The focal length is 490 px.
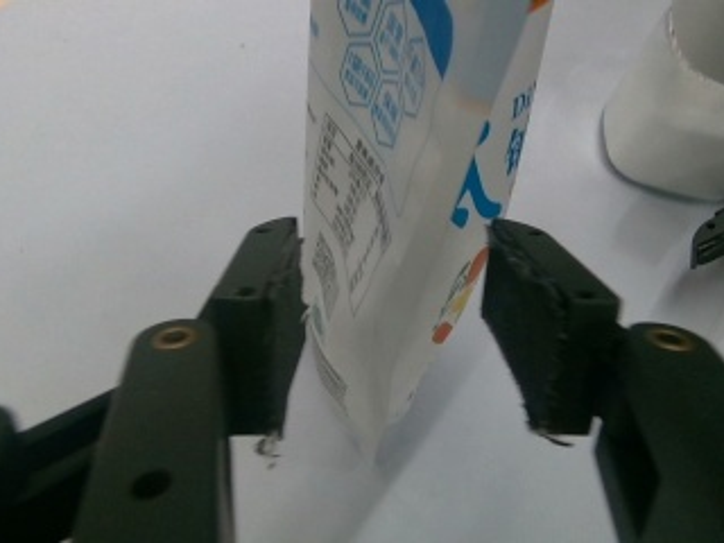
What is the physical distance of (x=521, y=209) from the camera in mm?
247

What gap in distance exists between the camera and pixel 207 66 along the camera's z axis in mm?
280

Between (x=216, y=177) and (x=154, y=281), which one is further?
(x=216, y=177)

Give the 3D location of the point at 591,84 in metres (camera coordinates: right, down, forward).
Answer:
(0.140, -0.113, 0.297)

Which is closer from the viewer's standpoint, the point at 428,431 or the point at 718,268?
the point at 428,431

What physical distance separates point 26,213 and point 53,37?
127mm

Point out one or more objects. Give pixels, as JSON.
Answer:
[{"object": "upright milk carton", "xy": [415, 170]}]

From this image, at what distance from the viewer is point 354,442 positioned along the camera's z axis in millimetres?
187

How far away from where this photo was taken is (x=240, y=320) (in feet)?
0.258

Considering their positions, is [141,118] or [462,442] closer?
[462,442]

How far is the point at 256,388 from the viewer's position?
8.2cm

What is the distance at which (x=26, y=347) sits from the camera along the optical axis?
19.5 cm

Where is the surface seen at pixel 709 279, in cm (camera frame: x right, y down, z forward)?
(16.8, 0.4, 23.6)

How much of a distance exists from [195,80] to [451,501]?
248 millimetres

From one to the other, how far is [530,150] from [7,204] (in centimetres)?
26.2

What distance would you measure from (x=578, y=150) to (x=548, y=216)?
2.03 inches

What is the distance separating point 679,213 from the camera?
9.99 inches

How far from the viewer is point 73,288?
20.9cm
